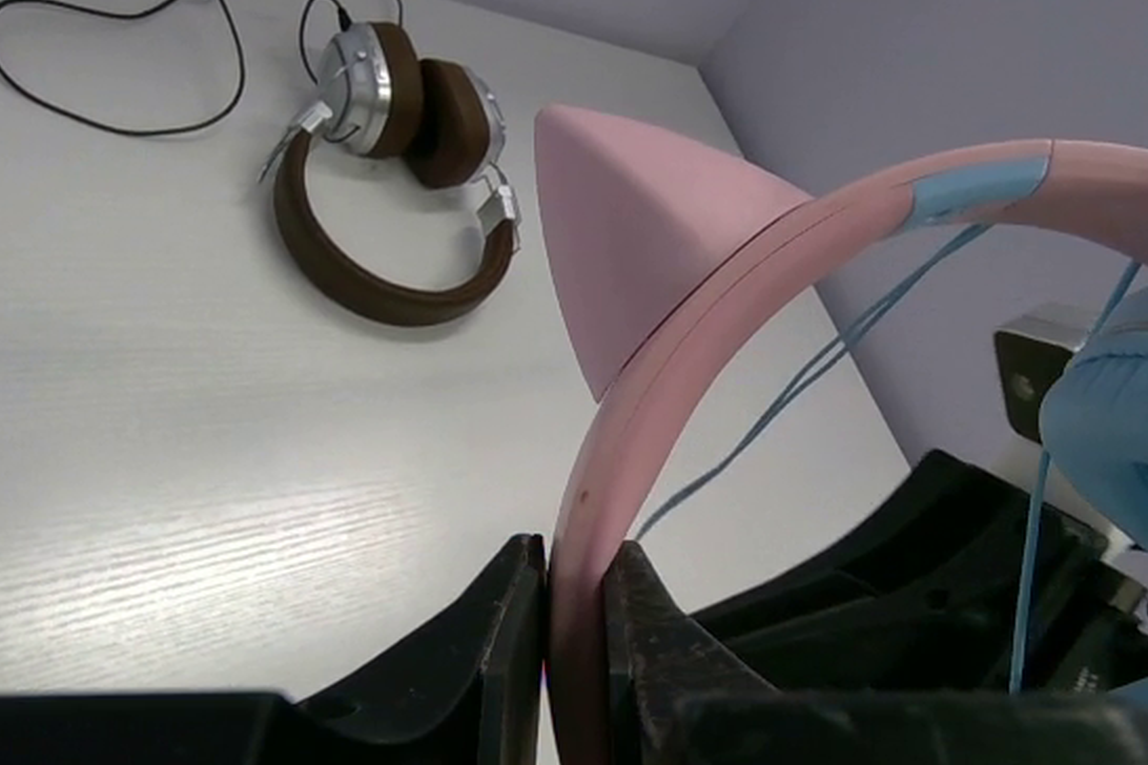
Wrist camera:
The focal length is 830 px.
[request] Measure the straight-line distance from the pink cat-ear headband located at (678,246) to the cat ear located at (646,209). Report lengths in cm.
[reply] 0.9 centimetres
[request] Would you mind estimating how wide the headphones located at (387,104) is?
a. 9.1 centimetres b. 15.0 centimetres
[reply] b. 15.0 centimetres
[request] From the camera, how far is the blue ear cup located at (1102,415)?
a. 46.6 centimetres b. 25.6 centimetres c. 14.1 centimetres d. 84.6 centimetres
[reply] c. 14.1 centimetres
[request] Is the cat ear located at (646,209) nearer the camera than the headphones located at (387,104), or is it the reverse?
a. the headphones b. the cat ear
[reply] b. the cat ear
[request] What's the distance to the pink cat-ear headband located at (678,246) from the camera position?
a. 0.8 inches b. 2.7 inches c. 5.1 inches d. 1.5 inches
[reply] c. 5.1 inches
